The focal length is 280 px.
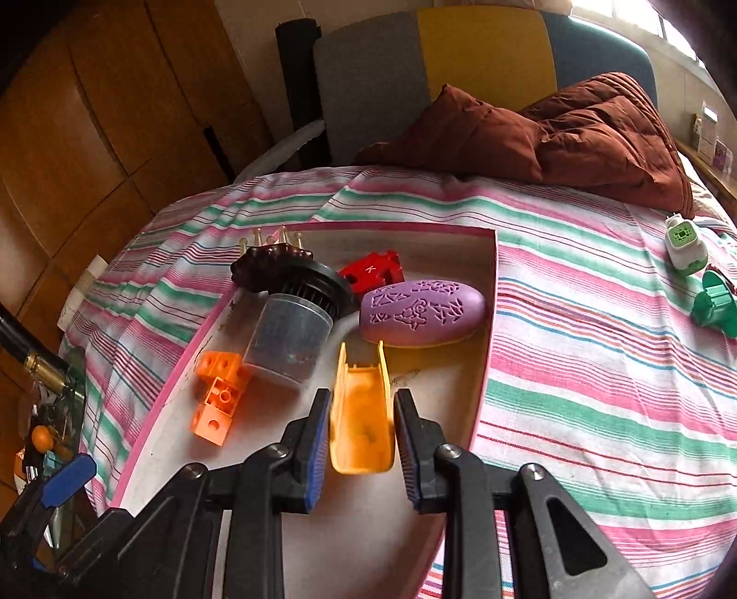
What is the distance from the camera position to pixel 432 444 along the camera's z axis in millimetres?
84

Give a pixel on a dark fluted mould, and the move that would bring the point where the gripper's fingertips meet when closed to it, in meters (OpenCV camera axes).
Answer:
(270, 265), offset (-0.060, -0.073, 0.044)

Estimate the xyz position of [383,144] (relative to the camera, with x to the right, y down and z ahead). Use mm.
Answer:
(29, -231, 317)

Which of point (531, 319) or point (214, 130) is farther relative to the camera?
point (214, 130)

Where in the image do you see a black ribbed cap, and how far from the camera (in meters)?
[325, 281], 0.160 meters

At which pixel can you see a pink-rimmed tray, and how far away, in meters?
(486,350), 0.126 meters

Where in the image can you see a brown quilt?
(576, 134)

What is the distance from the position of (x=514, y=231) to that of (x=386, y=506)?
0.23 meters

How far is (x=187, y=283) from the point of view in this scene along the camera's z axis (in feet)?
1.01

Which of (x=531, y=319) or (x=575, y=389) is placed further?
(x=531, y=319)

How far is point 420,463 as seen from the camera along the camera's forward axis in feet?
0.25

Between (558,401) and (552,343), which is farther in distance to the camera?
(552,343)

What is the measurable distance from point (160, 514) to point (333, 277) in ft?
0.46

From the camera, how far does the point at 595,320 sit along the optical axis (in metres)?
0.15

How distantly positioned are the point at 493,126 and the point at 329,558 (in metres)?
0.39

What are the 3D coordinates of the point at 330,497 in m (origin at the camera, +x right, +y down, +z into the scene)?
(-0.016, 0.091, 0.125)

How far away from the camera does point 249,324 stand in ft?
0.72

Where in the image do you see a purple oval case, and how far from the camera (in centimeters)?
[422,314], 15.0 centimeters

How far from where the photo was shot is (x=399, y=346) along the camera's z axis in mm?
159

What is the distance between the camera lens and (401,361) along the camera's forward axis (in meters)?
0.17

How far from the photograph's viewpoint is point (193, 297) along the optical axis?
28.4 centimetres

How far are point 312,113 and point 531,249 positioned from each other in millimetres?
1015
